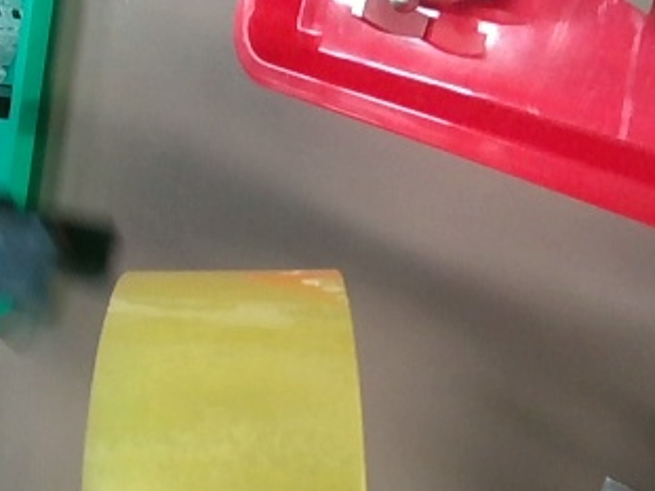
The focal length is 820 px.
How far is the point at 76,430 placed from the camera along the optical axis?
639mm

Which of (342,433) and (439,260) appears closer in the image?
(342,433)

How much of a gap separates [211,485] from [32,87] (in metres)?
0.590

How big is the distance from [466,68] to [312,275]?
0.243 meters

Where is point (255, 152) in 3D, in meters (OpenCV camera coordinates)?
(-0.044, -0.056, 0.491)

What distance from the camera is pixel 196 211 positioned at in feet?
1.742

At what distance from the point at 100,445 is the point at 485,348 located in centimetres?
27.2

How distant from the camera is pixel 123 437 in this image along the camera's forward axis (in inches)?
5.42

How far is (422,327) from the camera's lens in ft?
1.339

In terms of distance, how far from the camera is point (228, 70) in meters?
0.509

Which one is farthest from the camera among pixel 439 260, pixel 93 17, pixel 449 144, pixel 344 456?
pixel 93 17

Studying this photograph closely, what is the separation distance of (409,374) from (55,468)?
38.2cm

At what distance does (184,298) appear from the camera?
0.160 meters

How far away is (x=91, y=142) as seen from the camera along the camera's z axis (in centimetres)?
61.9

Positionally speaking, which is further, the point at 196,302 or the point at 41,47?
the point at 41,47

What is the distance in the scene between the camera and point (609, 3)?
0.339 metres

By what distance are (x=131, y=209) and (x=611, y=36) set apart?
1.182ft

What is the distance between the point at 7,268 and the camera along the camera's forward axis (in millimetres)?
255

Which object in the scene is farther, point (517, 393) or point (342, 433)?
point (517, 393)

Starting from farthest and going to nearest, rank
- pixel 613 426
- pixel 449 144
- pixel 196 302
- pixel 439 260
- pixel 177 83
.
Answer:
pixel 177 83 → pixel 439 260 → pixel 449 144 → pixel 613 426 → pixel 196 302

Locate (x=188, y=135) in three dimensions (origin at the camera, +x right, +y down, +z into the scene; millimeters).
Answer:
(-93, -73, 537)

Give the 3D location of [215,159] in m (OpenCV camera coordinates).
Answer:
(-0.072, -0.055, 0.518)

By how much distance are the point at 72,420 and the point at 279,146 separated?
311 millimetres
